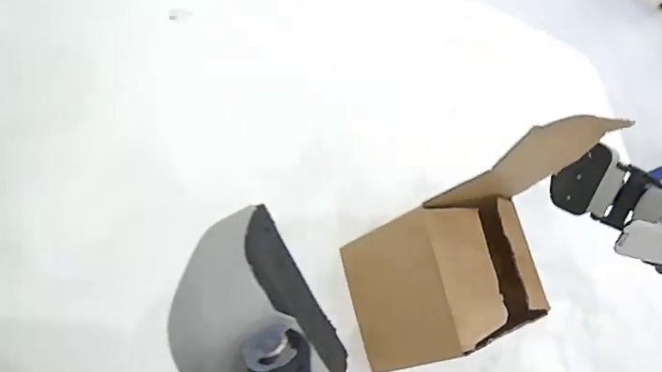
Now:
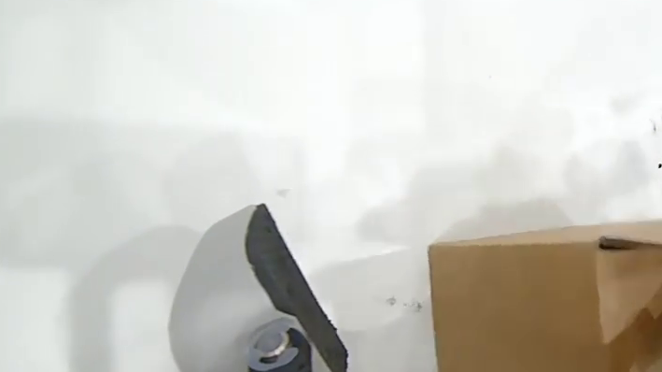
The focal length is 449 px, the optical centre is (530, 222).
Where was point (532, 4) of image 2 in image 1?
[387, 199]
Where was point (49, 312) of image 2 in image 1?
out of view
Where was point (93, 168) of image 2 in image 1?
[89, 307]
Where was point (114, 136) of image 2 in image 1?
[104, 288]
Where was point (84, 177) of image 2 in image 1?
[82, 311]
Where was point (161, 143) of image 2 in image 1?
[131, 292]
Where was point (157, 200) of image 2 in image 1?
[123, 327]
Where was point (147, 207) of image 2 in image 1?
[117, 331]
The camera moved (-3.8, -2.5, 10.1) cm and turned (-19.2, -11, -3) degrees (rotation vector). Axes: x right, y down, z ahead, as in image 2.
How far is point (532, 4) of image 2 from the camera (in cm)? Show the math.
Match in image 1: (387, 199)
Lens distortion: small
Corrected for the turn = (387, 199) rotated by (19.2, 11, 3) degrees = (476, 38)
Disparity in x = 476 - 532 = -56 px
Pixels from centre = 476 - 530 = -54 px
Depth = (focal length * move right - pixels from centre * move ahead) / disparity = (449 * (-3.8) - (-54) * 10.1) / (-56) = (-1706.2 - (-545.4)) / (-56) = -1160.8 / (-56) = 20.7 cm
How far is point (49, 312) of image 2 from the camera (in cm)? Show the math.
Match in image 1: out of view, so can't triangulate
Estimated depth ≈ 9.6 cm
